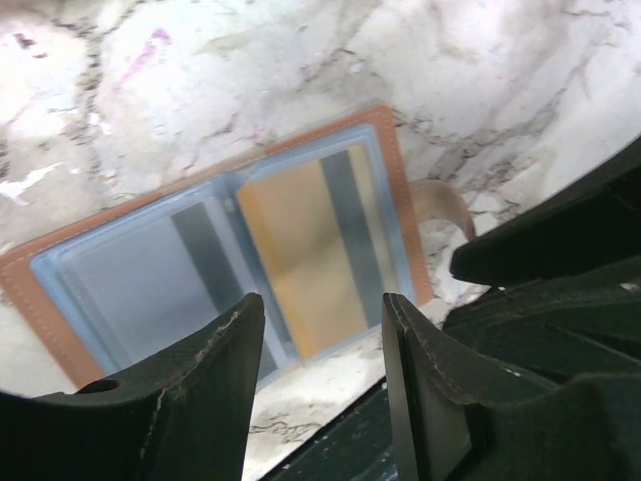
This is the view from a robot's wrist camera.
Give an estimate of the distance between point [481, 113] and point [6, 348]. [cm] roughly 22.7 cm
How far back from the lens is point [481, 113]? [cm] roughly 22.0 cm
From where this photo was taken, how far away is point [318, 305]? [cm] roughly 19.8 cm
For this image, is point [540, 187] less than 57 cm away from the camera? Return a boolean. true
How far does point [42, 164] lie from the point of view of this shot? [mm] roughly 151 mm
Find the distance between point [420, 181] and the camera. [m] roughly 0.216 m
